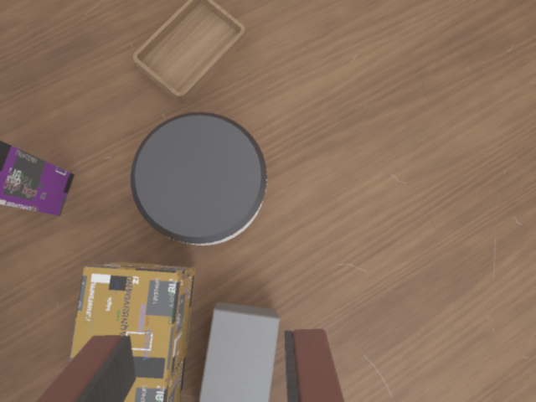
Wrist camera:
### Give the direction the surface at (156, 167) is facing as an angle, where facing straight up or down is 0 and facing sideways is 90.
0 degrees.

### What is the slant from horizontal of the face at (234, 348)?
0 degrees.

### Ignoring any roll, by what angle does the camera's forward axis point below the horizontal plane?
80 degrees.

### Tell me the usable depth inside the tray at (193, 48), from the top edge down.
0.9 centimeters.

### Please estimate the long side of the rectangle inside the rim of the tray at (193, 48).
6.8 centimeters.

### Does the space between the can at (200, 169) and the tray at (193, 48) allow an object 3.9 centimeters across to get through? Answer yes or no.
No.

